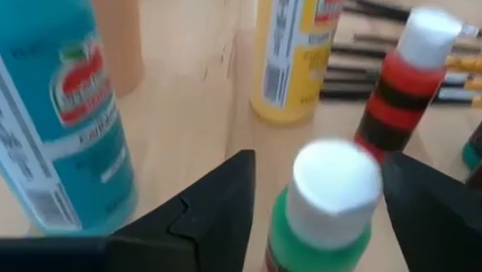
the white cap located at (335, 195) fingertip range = 1.0 centimetres.
